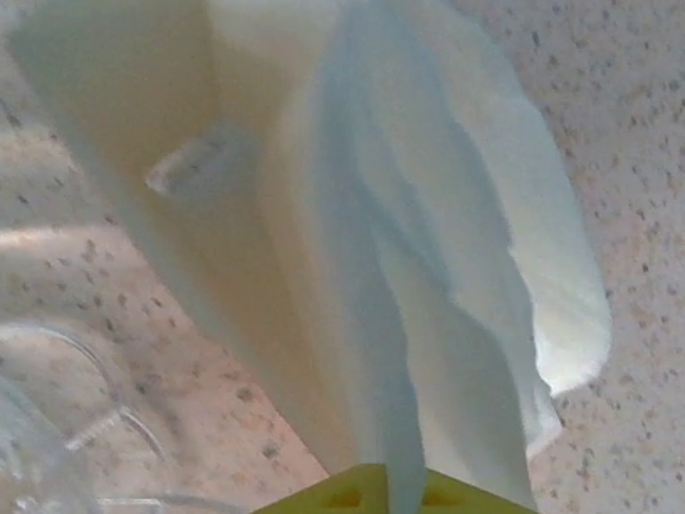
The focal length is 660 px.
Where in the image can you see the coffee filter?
(348,182)

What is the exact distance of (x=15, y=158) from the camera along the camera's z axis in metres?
0.187

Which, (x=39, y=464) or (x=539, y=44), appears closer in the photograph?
(x=39, y=464)

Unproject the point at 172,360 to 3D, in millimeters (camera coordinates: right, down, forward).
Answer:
(-47, 29, 187)

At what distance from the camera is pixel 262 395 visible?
18.8 cm

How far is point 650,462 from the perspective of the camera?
7.72 inches

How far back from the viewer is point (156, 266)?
0.188 metres

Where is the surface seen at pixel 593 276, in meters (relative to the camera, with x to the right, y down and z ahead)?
(0.077, 0.006, 0.197)

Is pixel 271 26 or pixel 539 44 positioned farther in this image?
pixel 539 44

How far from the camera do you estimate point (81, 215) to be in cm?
18.7

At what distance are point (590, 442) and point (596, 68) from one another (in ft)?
0.383

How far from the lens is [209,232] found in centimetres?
18.8

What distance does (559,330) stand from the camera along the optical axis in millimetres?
187

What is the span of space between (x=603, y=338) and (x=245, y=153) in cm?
12.1

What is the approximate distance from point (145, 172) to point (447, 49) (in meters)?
0.095

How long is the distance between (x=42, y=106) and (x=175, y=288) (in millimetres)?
63

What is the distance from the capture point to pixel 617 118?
0.203 m
